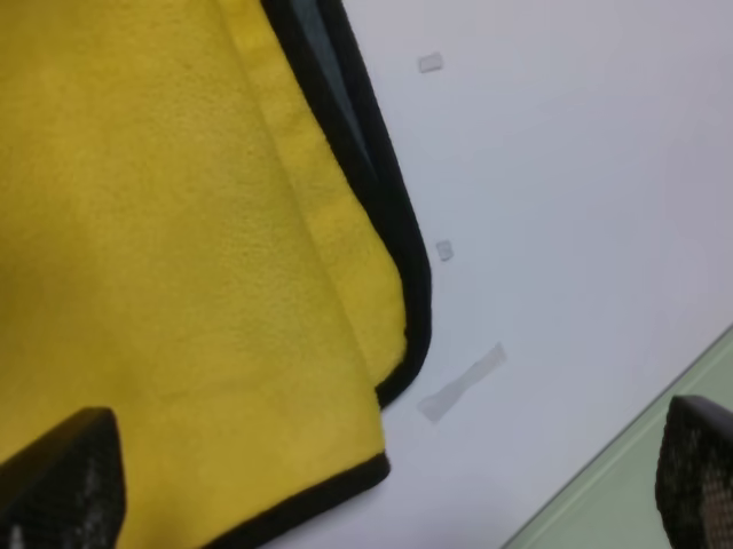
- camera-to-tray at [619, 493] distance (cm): 30
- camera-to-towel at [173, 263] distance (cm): 21
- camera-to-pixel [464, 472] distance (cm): 27
